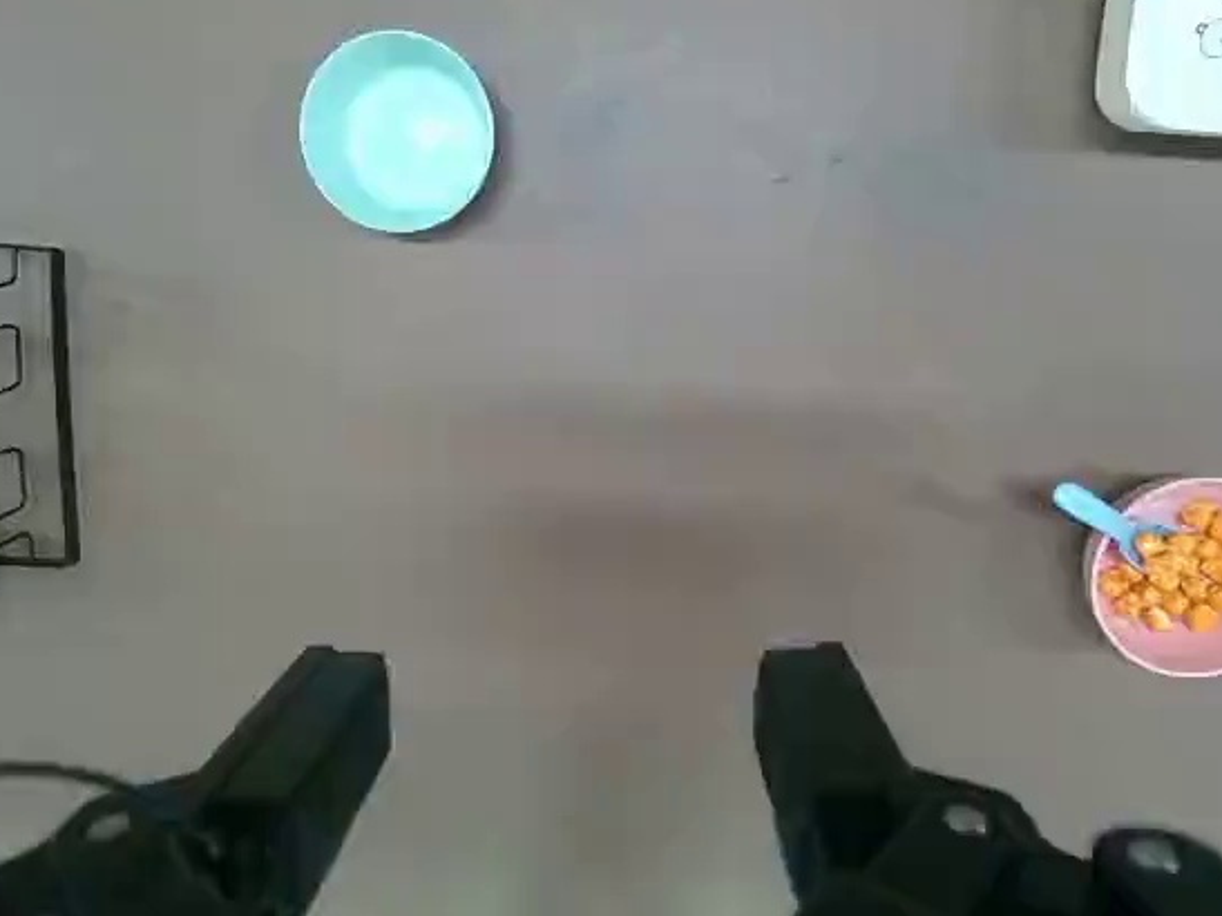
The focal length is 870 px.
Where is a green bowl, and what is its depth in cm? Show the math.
Pixel: (398, 128)
Endpoints: (397, 30), (397, 233)
Size in pixels = 233 - 30 = 203 px
True size ≈ 12.2 cm
Distance = focal length · true size / size in pixels = 870 · 12.2 / 203 = 52.3 cm
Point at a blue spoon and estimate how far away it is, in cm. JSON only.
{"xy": [1098, 519], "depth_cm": 51.8}
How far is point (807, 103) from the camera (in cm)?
55.6
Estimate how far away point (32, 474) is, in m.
0.61
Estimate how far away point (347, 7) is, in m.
0.55
